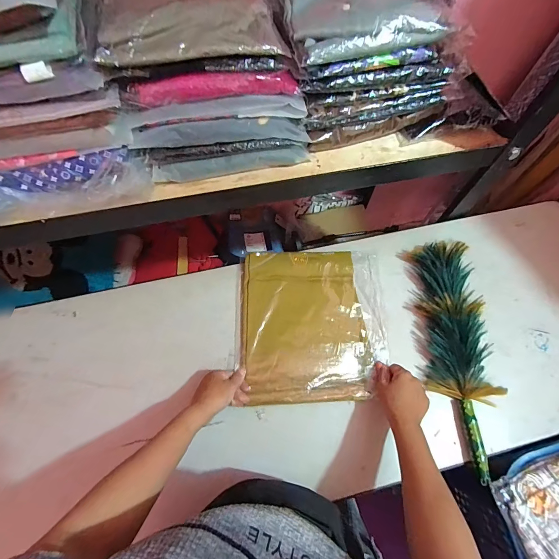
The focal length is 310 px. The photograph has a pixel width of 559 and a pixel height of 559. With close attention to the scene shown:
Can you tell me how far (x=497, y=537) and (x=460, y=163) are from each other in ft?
2.144

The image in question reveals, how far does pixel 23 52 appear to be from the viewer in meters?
0.371

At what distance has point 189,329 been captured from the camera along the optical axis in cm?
59.5

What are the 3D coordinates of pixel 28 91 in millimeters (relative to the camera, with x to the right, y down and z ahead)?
(-314, -235, 394)

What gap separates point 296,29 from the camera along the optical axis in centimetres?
45.4

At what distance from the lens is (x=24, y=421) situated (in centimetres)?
55.4

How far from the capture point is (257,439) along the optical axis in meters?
0.564

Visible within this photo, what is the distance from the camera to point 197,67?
0.419 m

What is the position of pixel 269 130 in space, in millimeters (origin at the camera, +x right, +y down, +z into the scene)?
(-16, -240, 507)

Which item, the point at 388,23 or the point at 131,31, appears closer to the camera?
the point at 131,31

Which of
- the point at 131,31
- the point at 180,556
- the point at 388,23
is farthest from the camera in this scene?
the point at 388,23

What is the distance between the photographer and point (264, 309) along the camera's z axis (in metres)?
0.601

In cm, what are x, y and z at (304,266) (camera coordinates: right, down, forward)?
(4.9, -2.7, 63.2)

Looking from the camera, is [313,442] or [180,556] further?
[313,442]

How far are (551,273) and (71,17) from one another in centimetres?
93.6

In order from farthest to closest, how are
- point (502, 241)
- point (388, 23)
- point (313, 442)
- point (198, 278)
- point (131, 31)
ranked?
point (502, 241) > point (198, 278) > point (313, 442) > point (388, 23) > point (131, 31)

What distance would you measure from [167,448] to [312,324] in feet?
1.008

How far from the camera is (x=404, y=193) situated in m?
1.363

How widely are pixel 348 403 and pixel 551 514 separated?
0.319 m

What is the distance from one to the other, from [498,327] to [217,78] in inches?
26.39

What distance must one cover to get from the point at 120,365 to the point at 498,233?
82.8cm

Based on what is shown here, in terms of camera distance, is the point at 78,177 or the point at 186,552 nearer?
the point at 186,552

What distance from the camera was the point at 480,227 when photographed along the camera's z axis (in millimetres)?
694
